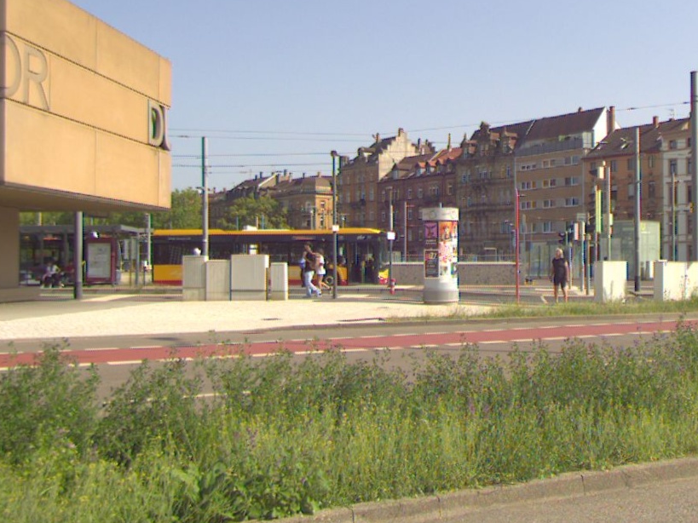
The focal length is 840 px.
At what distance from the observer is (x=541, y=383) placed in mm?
6424

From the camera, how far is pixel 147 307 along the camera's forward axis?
74.8 feet

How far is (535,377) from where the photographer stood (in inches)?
254

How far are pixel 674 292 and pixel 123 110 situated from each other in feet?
53.8

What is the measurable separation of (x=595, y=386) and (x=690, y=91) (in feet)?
73.3

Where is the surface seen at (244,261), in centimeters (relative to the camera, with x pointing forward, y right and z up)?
(2737, -328, 0)

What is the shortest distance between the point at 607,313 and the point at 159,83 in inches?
635

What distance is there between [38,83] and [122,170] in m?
4.79

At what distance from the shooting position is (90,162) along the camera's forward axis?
23.4 metres

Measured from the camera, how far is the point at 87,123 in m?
23.2

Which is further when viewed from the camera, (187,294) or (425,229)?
(187,294)

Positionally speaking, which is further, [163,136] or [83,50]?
[163,136]

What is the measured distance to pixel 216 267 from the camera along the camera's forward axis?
27.5 m

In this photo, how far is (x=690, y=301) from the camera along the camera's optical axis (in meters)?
20.8

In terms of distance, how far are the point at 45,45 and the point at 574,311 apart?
46.8 feet

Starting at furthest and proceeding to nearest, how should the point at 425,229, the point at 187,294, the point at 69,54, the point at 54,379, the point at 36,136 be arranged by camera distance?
the point at 187,294 > the point at 425,229 > the point at 69,54 > the point at 36,136 > the point at 54,379

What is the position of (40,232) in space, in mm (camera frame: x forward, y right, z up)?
(44975, -15640, 1501)

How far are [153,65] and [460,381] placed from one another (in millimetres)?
22706

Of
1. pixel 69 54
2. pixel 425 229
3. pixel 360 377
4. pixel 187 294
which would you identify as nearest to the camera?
pixel 360 377

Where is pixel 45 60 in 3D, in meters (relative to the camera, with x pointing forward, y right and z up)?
(21.21, -7.30, 4.71)

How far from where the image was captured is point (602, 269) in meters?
21.7

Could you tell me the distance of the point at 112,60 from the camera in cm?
2454

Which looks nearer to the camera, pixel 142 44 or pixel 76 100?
pixel 76 100
